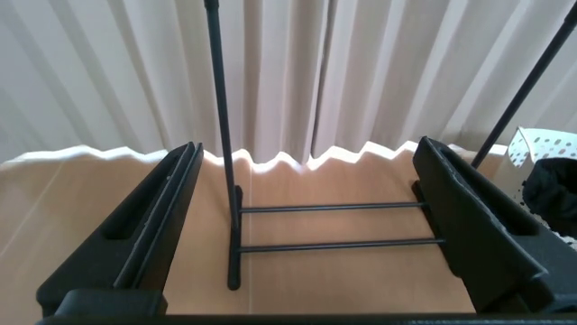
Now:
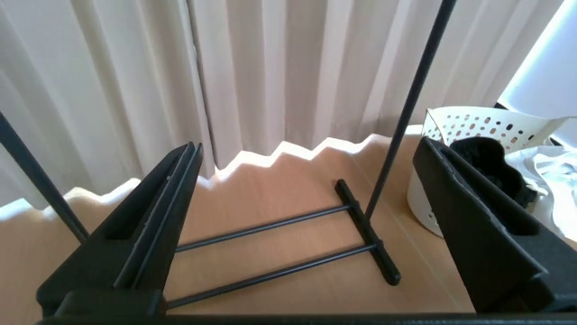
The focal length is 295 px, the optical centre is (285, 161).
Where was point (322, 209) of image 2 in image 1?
[395, 202]
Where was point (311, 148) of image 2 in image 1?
[394, 149]
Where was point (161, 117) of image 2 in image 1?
[280, 104]
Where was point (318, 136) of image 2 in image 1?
[403, 139]
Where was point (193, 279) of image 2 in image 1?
[286, 236]
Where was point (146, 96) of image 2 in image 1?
[275, 85]
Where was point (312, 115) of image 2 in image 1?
[402, 120]
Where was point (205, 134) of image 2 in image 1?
[311, 122]
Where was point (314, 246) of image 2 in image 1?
[388, 231]
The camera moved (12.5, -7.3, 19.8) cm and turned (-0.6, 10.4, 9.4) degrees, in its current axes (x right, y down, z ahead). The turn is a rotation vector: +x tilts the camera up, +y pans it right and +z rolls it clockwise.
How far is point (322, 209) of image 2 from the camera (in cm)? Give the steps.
Same point in image 1: (395, 202)
Lens distortion: small
Without the rotation = (395, 202) rotated by (0.6, -10.4, -9.4) degrees = (342, 184)
Shift in y = 184 − 209 = -25 px
Pixels from centre = 184 − 161 = 23 px
Depth = (focal length × move down − pixels from centre × move ahead) ÷ shift = (295 × (-7.3) − 23 × 19.8) ÷ (-25) = (-2153.5 − 455.4) ÷ (-25) = -2608.9 ÷ (-25) = 104.4 cm
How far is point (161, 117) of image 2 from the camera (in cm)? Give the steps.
Same point in image 1: (280, 104)
Lens distortion: small
Without the rotation = (280, 104) rotated by (0.6, -10.4, -9.4) degrees = (216, 106)
Shift in x = 216 − 161 = 55 px
Pixels from centre = 216 − 285 = -69 px
Depth = (focal length × move right − pixels from centre × move ahead) ÷ shift = (295 × 12.5 − (-69) × 19.8) ÷ 55 = (3687.5 − (-1366.2)) ÷ 55 = 5053.7 ÷ 55 = 91.9 cm
